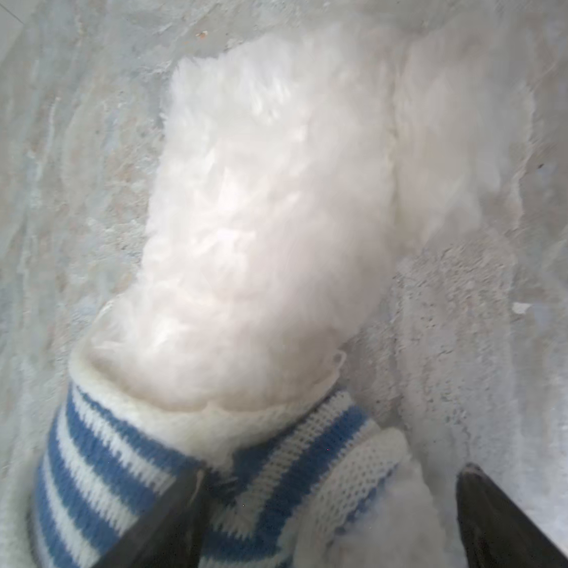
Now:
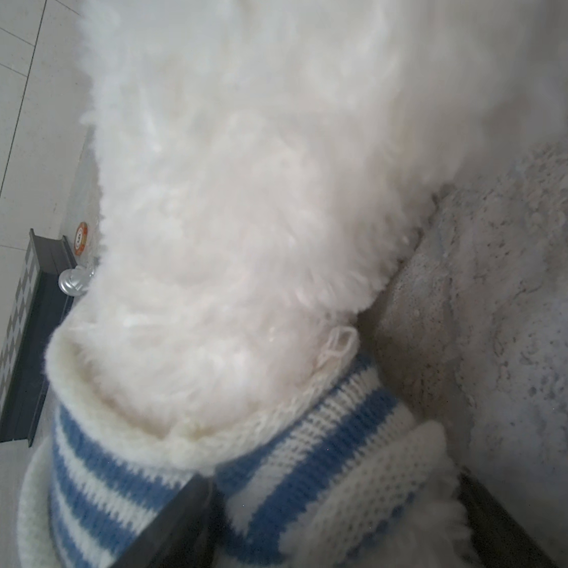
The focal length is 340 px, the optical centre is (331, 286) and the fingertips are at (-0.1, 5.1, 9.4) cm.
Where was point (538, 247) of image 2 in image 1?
[452, 324]
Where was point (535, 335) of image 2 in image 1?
[450, 382]
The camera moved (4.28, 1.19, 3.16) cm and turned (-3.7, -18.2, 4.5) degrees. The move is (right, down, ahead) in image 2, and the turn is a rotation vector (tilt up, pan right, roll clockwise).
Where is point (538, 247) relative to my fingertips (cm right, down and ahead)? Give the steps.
Match in image 1: (452, 324)
Lens distortion: small
Without the rotation = (452, 324) rotated by (3.7, 18.2, -4.5) degrees = (596, 291)
Shift in x = 596 - 538 = 58 px
Pixels from centre = 596 - 331 = 265 px
Depth = (focal length · move right - pixels from centre · move ahead) / shift = (340 · 4.28 - 265 · 3.16) / 58 = (1455.2 - 837.4) / 58 = 617.8 / 58 = 10.7 cm
Right of the camera = (x - centre x) · depth / focal length = (538 - 331) · 10.7 / 340 = 6.5 cm
Down from the camera = (y - centre y) · depth / focal length = (247 - 286) · 10.7 / 340 = -1.2 cm
From the fingertips = (right, down, depth) - fingertips = (6.5, -1.2, 10.7) - (-0.1, 5.1, 9.4) = (6.6, -6.3, 1.3) cm
Would closing now pinch that exact spot? no
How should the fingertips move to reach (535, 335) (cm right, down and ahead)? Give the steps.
Match in image 1: (450, 382)
Lens distortion: small
Without the rotation = (450, 382) rotated by (3.7, 18.2, -4.5) degrees = (596, 358)
Shift in x = 596 - 535 = 61 px
Pixels from centre = 596 - 331 = 265 px
Depth = (focal length · move right - pixels from centre · move ahead) / shift = (340 · 4.28 - 265 · 3.16) / 61 = (1455.2 - 837.4) / 61 = 617.8 / 61 = 10.1 cm
Right of the camera = (x - centre x) · depth / focal length = (535 - 331) · 10.1 / 340 = 6.1 cm
Down from the camera = (y - centre y) · depth / focal length = (335 - 286) · 10.1 / 340 = 1.5 cm
From the fingertips = (right, down, depth) - fingertips = (6.1, 1.5, 10.1) - (-0.1, 5.1, 9.4) = (6.2, -3.6, 0.7) cm
Would closing now pinch that exact spot? no
